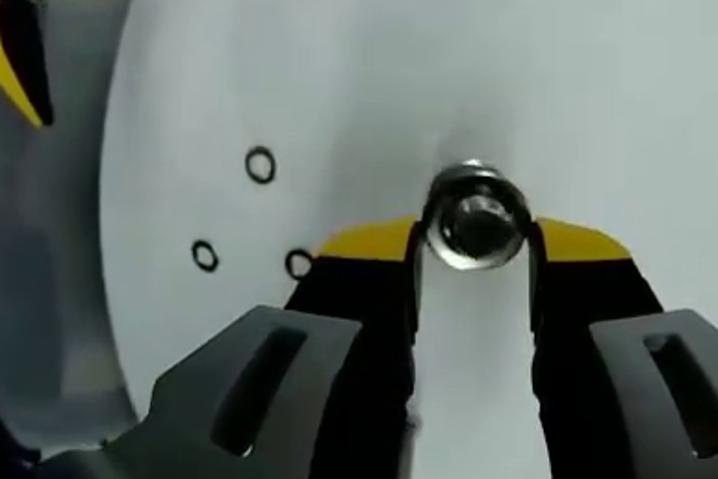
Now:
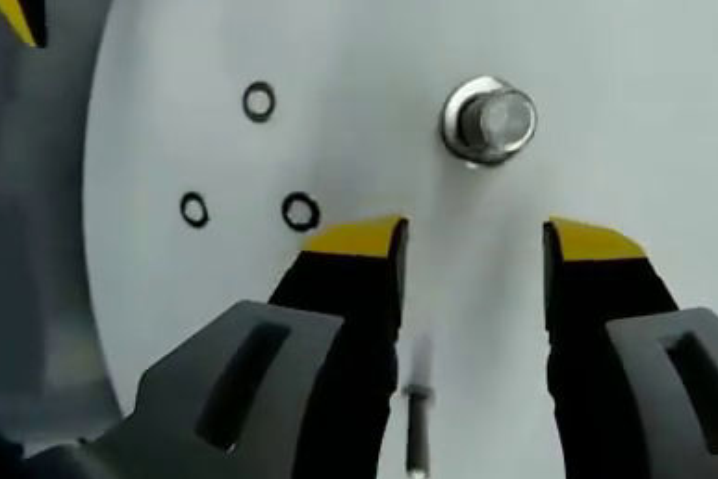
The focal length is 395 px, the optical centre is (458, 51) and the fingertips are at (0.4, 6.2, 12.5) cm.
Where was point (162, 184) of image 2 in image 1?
[173, 232]
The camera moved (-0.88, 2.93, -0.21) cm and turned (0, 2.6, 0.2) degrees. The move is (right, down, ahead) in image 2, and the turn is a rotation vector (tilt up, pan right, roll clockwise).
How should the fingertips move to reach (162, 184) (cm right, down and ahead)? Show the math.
In image 1: (173, 232)
Lens distortion: too large to triangulate
Depth by eye ≈ 15.2 cm
Right of the camera ≈ -15.3 cm
Down from the camera ≈ 6.8 cm
From the fingertips = (right, down, depth) - fingertips = (-15.3, 6.8, 15.2) - (0.4, 6.2, 12.5) = (-15.7, 0.6, 2.7) cm
Between the fingers? no
